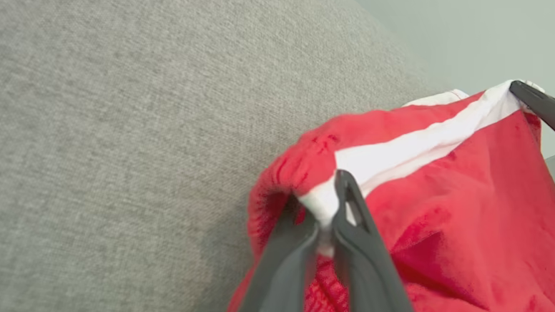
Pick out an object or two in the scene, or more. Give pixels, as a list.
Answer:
- red cloth (500, 260)

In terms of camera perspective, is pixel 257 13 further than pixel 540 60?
No

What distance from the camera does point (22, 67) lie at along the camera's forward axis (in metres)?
0.10

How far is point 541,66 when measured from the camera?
2.370 ft

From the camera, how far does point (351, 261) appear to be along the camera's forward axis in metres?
0.07

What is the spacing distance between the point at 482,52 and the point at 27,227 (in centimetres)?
82.4

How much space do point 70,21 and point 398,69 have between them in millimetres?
235

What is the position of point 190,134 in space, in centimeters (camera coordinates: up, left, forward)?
(0.7, 3.0, 12.5)

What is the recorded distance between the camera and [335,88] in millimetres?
198

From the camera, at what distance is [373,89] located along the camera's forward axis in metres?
0.23

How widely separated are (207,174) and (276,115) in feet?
0.16

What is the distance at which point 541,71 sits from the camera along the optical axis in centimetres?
73.2

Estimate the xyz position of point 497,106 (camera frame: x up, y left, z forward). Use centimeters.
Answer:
(3.9, -17.3, 25.9)

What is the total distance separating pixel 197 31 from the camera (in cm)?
15.1

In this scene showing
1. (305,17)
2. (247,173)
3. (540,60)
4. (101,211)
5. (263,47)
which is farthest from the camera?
(540,60)

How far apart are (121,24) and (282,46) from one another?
0.263 ft

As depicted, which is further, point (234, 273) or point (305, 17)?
point (305, 17)

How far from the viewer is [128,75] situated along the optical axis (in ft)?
0.40
